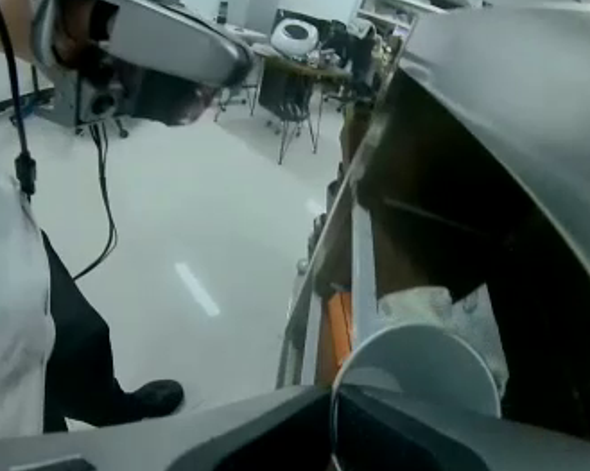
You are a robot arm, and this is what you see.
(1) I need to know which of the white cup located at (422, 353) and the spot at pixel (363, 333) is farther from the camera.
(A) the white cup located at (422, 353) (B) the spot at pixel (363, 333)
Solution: B
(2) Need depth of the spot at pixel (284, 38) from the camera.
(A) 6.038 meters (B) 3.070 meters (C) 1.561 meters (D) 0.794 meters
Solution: C
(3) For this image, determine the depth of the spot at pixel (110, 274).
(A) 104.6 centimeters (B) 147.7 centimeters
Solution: A
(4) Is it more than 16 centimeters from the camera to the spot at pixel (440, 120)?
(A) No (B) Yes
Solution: B
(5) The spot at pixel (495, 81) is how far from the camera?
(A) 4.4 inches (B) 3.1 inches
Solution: A
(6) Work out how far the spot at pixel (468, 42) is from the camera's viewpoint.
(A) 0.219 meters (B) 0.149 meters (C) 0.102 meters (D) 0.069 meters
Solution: B
